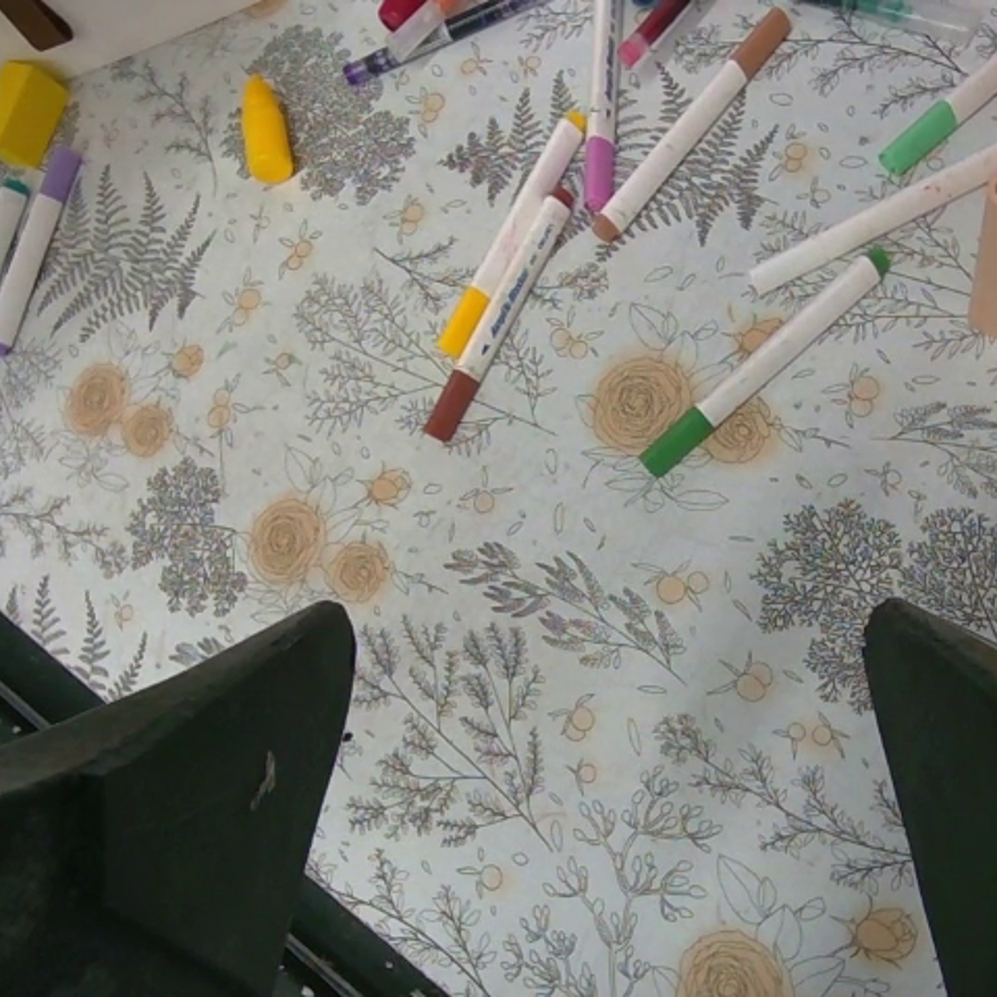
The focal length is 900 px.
How far am I from the yellow bottle at (x=264, y=123), measured at the fingertips (millimetres)? Answer in JSON.
Answer: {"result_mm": 402}
